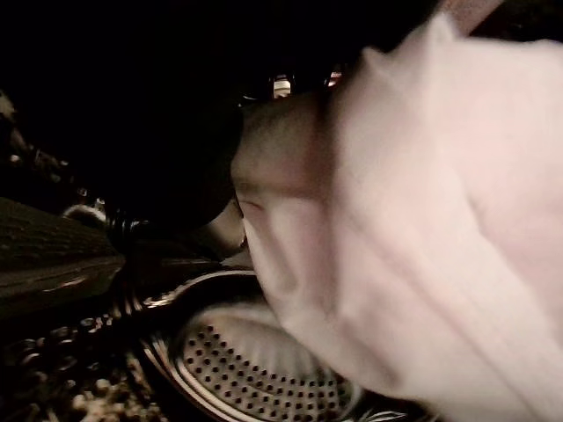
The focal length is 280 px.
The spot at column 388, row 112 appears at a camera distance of 3in.
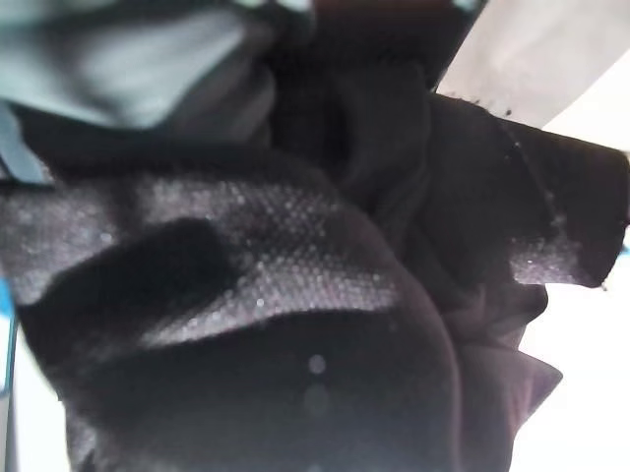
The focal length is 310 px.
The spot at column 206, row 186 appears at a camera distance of 2in.
